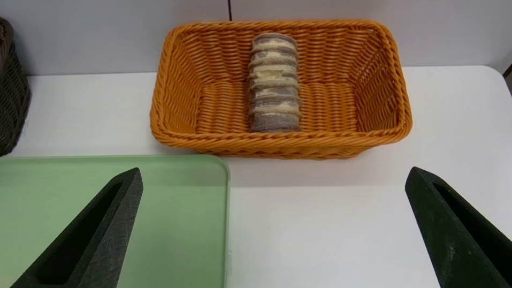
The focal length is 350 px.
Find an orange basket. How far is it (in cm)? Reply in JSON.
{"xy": [355, 109], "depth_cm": 48.4}
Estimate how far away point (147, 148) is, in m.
0.488
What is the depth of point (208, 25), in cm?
46.9
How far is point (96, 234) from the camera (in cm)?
8.6
